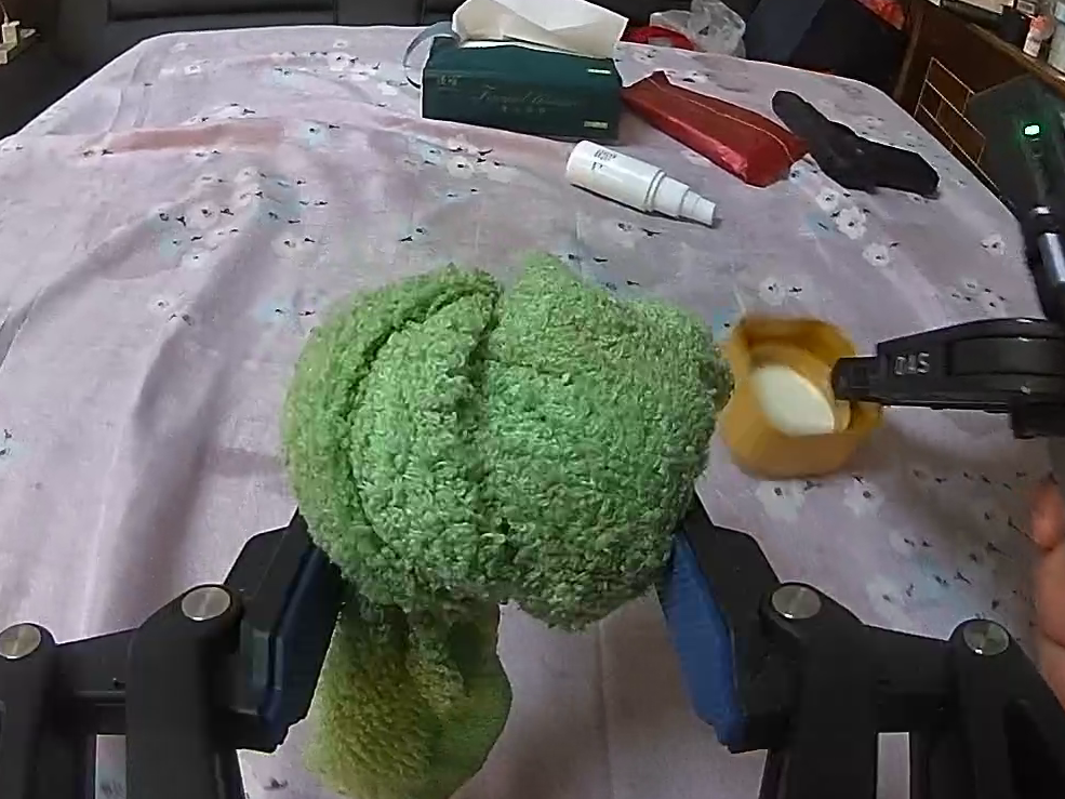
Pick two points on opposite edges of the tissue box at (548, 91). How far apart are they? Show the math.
Real span ≈ 14.3 cm
Edge pixels: (423, 72), (619, 103)
Span in the image = √((619 − 423)² + (103 − 72)²) = 198 px
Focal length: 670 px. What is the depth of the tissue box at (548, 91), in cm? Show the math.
Depth = focal length × real span / span in the image = 670 × 14.3 / 198 = 48.4 cm
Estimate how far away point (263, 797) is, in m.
0.14
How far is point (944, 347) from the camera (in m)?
0.16
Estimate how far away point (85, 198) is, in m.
0.38
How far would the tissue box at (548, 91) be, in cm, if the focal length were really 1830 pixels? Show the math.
Depth = focal length × real span / span in the image = 1830 × 14.3 / 198 = 132.2 cm
